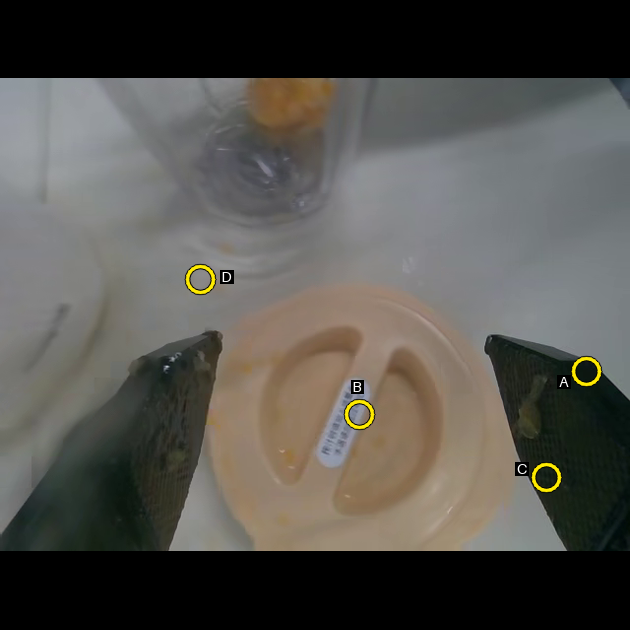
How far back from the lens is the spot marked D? about 0.214 meters
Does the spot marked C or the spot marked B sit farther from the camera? the spot marked B
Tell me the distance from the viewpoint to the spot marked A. about 0.070 meters
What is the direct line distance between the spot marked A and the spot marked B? about 0.096 meters
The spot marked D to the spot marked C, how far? about 0.184 meters
